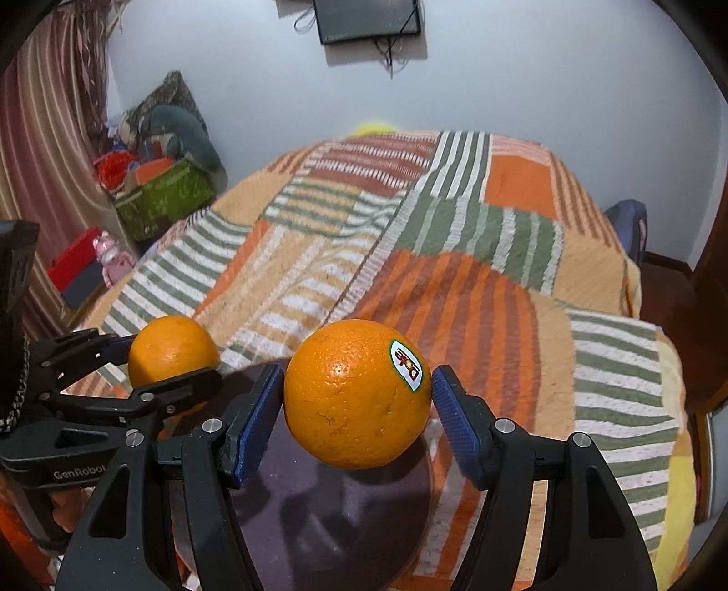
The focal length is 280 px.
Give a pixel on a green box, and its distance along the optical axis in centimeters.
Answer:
[164, 199], 110.5 centimeters

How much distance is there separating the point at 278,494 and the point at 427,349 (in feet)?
0.51

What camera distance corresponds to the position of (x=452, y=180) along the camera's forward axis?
385mm

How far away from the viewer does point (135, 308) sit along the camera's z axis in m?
0.28

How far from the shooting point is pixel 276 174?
435 mm

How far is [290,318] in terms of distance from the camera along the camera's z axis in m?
0.25

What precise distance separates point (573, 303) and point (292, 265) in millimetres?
343

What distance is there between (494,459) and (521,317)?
195mm

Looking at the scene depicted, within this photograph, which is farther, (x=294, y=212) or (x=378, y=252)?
(x=294, y=212)

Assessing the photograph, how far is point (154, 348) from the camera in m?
0.13

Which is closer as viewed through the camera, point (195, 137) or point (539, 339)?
point (539, 339)

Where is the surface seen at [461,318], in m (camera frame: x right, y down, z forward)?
(0.092, 0.014, 0.234)

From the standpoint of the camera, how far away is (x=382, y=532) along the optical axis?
4.76 inches

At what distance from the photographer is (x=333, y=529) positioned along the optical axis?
0.13 metres

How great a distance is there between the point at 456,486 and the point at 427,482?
22 millimetres

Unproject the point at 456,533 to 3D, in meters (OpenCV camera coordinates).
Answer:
(0.060, 0.139, 0.117)

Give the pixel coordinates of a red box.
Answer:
[74, 271]

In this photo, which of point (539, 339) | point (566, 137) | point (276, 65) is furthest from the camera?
point (276, 65)

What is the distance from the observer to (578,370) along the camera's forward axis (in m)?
0.17
